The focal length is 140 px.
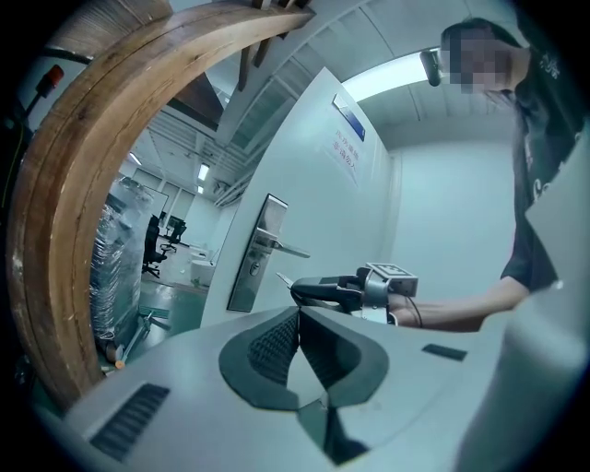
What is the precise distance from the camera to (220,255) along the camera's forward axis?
1.060 ft

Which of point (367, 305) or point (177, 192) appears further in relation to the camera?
point (177, 192)

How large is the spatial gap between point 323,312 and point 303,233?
1.247ft

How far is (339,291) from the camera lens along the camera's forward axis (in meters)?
0.188

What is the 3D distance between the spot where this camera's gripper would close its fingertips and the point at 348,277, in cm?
12.3

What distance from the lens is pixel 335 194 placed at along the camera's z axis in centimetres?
54.8

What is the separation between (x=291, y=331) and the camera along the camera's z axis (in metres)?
0.092

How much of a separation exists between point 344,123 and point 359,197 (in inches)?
15.41

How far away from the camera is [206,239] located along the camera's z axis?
4.172m

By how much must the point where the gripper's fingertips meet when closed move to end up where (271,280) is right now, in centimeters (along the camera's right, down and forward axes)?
(-8.4, 8.2, 30.0)

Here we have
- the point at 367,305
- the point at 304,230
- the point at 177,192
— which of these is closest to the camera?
the point at 367,305

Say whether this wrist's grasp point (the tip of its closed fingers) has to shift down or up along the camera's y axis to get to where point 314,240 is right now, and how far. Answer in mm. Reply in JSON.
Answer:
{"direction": "up", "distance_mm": 40}

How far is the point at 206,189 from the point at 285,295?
499.4cm

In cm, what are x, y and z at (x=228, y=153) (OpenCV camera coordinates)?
(-126.2, -153.3, 220.1)

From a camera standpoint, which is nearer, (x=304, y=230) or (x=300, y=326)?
(x=300, y=326)

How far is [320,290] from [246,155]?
8.774ft

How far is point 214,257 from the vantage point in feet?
12.948

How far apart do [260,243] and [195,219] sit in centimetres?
485.6

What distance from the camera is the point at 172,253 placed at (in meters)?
3.587

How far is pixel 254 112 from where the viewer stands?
4.800ft

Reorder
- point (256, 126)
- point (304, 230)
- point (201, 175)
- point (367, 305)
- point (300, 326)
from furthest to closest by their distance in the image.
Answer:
point (201, 175)
point (256, 126)
point (304, 230)
point (367, 305)
point (300, 326)

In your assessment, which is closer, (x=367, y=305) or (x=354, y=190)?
(x=367, y=305)

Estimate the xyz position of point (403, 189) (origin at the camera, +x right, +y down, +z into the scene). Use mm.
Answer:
(800, -353, 868)

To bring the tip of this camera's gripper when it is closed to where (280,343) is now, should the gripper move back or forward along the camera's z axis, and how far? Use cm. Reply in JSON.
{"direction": "back", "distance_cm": 3.1}

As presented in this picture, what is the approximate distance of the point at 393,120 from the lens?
1.025 meters

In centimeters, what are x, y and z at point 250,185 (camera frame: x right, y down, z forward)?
(-12.5, -13.7, 35.3)

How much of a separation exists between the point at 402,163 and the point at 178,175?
18.175ft
